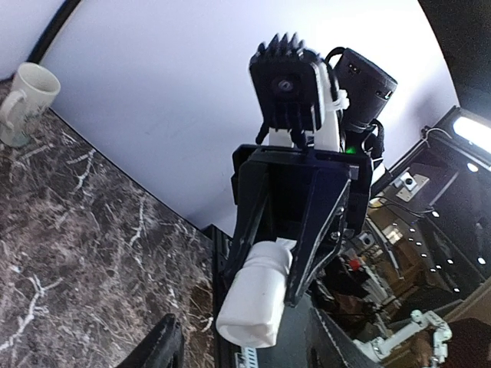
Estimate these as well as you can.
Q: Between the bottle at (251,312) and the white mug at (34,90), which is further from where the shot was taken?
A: white mug
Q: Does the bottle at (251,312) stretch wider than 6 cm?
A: Nope
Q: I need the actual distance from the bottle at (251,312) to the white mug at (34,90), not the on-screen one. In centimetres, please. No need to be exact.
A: 45
